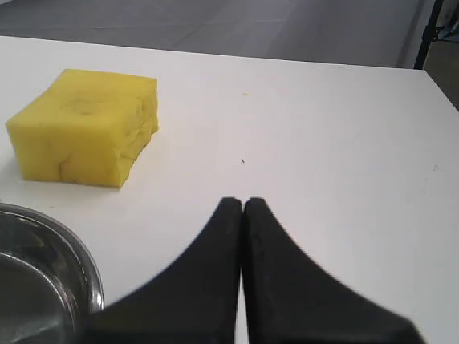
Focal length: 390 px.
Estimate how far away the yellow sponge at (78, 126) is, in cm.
39.3
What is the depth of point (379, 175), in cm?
44.5
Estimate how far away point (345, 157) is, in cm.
46.8
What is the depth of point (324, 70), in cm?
67.6
